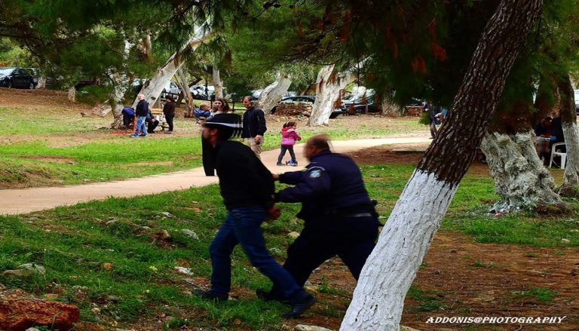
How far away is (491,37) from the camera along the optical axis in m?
5.97

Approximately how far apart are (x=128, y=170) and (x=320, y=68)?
20.8 meters

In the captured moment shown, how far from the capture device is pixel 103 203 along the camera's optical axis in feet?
36.0

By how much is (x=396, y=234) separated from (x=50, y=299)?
240cm

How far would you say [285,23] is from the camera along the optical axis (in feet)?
46.8

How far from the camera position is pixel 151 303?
638 cm

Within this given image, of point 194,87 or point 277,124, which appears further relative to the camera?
point 194,87

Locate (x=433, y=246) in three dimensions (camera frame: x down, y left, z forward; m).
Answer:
(1.11, -1.96, 11.55)

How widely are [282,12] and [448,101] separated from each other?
451cm

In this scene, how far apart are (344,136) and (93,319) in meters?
29.8

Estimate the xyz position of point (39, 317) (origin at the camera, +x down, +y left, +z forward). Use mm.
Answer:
(939, 1541, 5238)

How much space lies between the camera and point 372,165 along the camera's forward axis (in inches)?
907

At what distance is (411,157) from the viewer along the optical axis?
2566cm

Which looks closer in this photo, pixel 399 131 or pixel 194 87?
pixel 399 131

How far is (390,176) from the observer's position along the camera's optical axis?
66.5 ft

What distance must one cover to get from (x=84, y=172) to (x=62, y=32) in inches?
172

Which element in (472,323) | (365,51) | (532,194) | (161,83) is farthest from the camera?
(161,83)

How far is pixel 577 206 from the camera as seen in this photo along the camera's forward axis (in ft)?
48.5

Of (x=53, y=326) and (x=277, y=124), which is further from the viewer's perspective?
(x=277, y=124)

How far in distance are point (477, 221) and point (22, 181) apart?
25.2 feet

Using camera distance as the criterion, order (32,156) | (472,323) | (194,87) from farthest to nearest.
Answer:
1. (194,87)
2. (32,156)
3. (472,323)

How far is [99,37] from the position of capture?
14.2 metres

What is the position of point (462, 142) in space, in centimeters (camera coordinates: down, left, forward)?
(-16, -119, 584)
